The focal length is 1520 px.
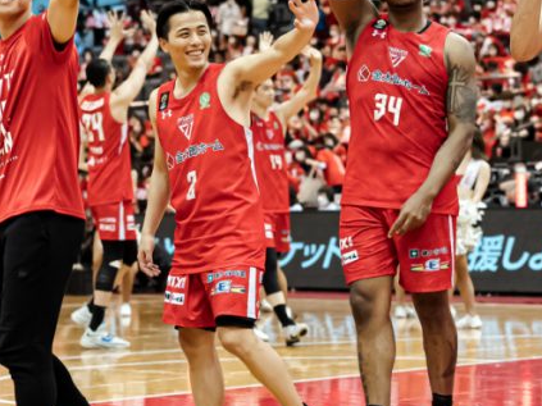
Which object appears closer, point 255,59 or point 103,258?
point 255,59

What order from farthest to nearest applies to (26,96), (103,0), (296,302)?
(103,0)
(296,302)
(26,96)

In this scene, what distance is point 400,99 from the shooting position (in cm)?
685

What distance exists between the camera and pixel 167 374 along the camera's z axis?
10.8 m

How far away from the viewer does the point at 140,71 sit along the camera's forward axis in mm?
9775

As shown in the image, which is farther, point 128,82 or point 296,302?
point 296,302

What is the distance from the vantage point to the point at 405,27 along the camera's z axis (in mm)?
6949

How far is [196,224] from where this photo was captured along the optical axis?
6.64 meters

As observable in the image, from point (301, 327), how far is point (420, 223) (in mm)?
6350

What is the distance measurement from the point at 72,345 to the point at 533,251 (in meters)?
6.94

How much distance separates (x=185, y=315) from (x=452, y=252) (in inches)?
49.3

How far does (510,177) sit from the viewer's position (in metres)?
20.9

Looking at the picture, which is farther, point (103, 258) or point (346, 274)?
point (103, 258)

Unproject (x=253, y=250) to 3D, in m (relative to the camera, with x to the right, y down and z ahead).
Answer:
(-0.08, 0.20, 6.56)

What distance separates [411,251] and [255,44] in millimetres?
23356

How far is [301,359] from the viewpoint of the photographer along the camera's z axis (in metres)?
11.6

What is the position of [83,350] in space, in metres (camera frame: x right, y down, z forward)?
(-1.57, 1.23, 12.71)

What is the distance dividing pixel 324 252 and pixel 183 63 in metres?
12.9

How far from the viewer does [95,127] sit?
13623 mm

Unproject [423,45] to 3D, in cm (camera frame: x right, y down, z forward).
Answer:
(69, -71, 688)

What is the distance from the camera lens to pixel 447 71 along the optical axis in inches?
271

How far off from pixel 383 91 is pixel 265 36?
4.96 feet

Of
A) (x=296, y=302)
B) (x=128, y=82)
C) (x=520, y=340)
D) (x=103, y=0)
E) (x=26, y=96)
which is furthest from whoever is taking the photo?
(x=103, y=0)
